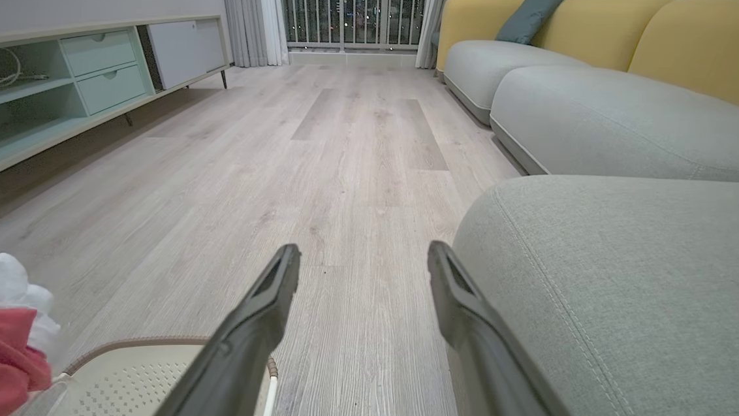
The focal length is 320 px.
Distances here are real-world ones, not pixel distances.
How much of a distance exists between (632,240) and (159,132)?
1.999 m

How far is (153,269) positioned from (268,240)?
0.297 metres

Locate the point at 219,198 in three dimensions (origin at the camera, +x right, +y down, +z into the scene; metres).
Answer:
(-0.527, -0.033, 1.134)

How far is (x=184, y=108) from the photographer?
6.942 feet

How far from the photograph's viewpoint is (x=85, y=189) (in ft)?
3.846

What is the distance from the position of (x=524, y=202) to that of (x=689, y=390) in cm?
26.5

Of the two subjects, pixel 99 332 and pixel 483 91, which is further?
pixel 483 91

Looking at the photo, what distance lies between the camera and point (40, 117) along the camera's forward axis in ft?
4.249

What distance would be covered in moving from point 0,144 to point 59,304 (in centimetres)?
80.1

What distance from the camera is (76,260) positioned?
2.781 ft

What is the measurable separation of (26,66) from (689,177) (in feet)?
6.761

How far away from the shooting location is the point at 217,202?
111.0 cm

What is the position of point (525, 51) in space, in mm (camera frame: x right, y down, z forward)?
(908, -913, 1891)

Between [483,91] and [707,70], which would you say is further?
[483,91]

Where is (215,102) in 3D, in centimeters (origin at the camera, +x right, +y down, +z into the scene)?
(-107.6, -73.1, 222.2)

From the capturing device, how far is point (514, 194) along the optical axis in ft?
1.546

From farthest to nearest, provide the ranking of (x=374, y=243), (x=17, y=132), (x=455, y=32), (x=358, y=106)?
(x=455, y=32) > (x=358, y=106) > (x=17, y=132) > (x=374, y=243)

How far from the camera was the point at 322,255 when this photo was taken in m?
0.895

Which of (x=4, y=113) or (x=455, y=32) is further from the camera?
(x=455, y=32)

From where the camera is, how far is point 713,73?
1.140m

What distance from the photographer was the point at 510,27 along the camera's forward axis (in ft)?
8.119

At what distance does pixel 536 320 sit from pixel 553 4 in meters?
2.633

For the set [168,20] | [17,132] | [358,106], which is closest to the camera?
[17,132]
